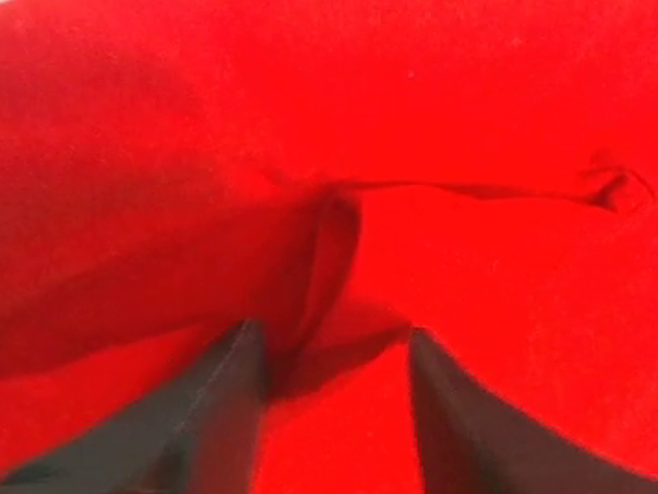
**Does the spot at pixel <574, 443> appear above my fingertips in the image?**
no

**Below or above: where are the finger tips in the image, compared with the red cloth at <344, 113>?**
below

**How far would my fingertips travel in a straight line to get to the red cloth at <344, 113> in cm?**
4.6

